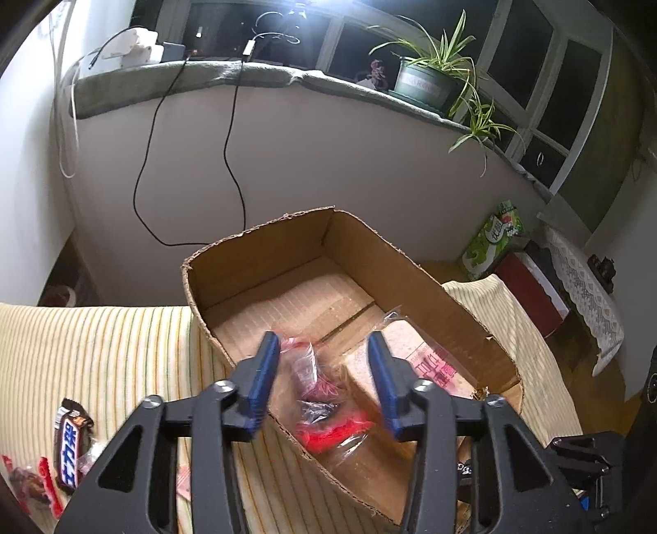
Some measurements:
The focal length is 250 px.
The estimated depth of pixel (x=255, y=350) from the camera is 189 millimeters.
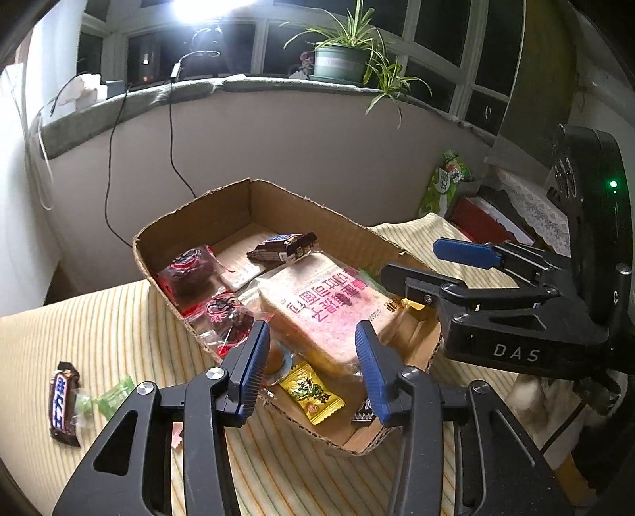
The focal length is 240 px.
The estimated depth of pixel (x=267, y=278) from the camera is 211 millimeters.
